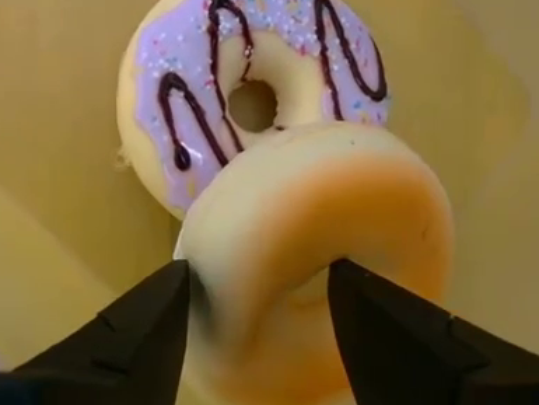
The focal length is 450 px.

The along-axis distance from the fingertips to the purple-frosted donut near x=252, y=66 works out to 4 centimeters.
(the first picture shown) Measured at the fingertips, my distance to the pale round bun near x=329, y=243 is 2 centimeters.
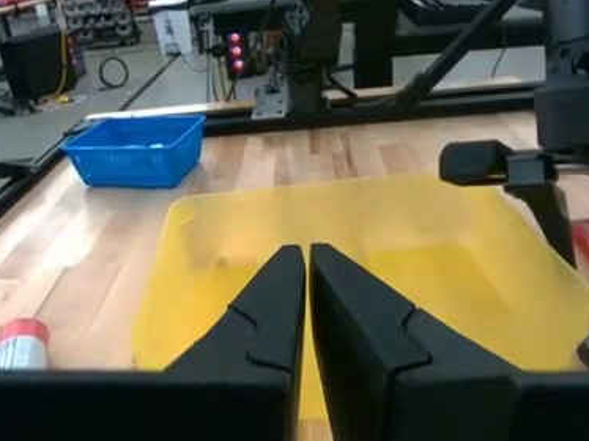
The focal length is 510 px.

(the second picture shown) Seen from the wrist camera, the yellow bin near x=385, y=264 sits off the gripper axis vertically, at 16 centimeters down.
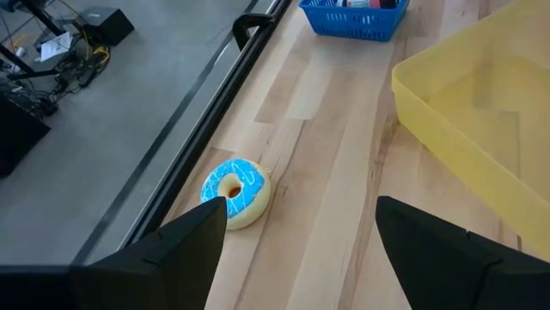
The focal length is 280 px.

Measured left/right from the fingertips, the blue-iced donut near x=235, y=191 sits 6 centimeters left.
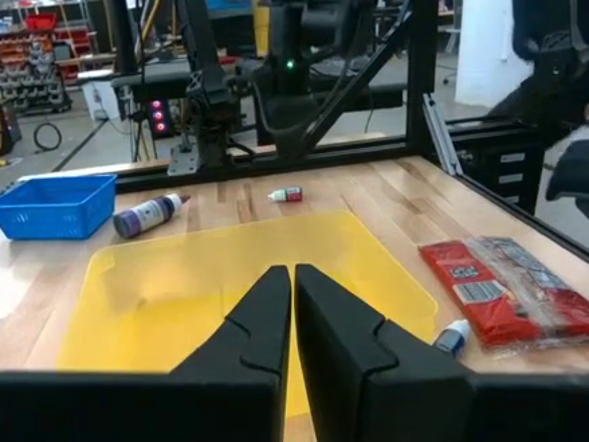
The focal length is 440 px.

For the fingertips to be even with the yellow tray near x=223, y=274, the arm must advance 32 centimeters.
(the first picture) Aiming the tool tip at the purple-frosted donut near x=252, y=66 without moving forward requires 0 centimeters left and 5 centimeters up.
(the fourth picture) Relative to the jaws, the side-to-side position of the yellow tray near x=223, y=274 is 4 centimeters left.
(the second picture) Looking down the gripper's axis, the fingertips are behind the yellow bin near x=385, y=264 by 28 centimeters.
